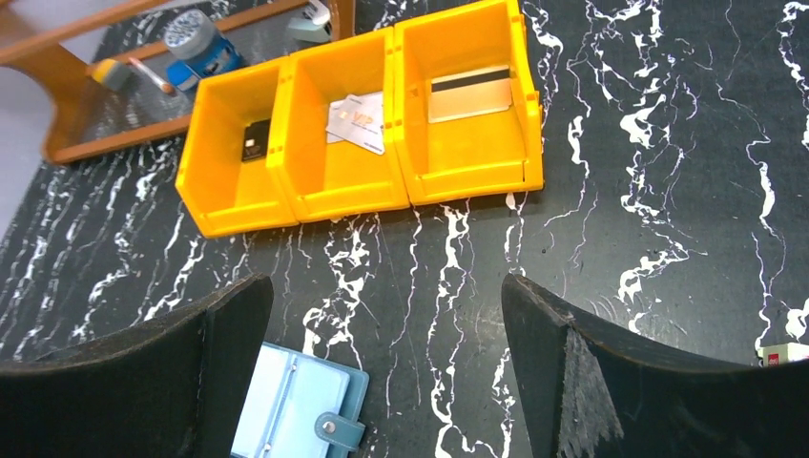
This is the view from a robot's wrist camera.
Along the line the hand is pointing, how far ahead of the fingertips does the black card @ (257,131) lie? 355 mm
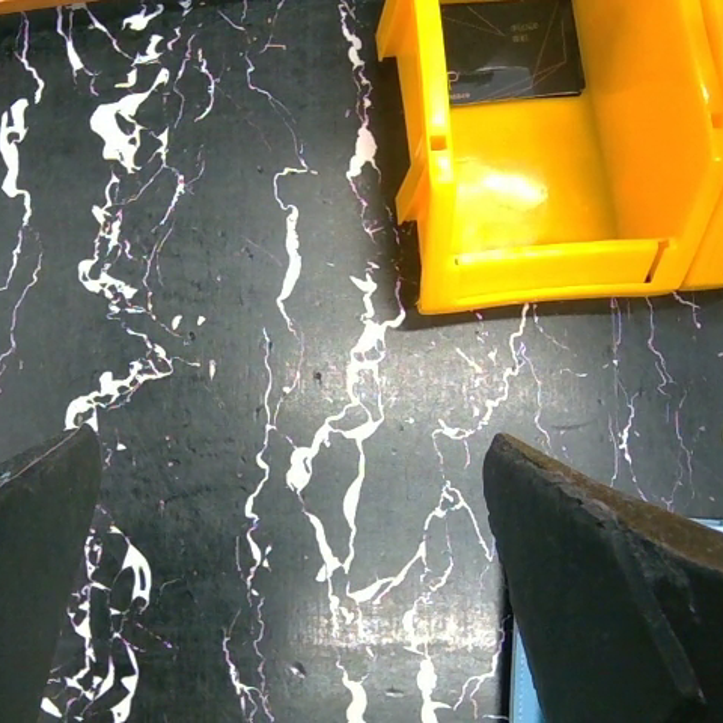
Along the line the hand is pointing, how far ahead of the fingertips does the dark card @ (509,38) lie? 265 mm
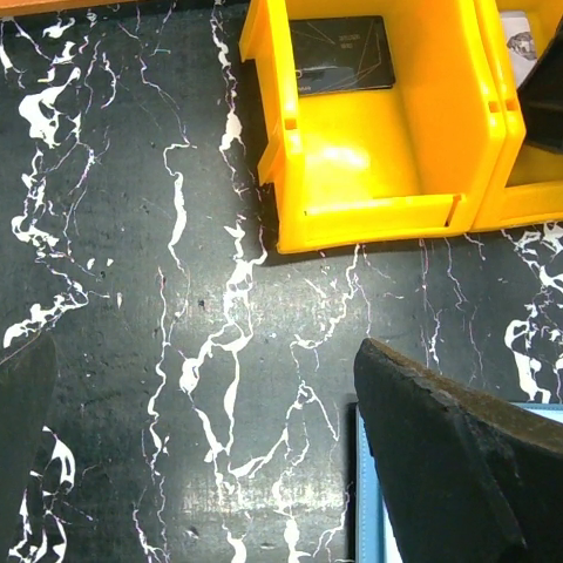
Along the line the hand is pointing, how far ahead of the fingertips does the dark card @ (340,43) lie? 272 mm
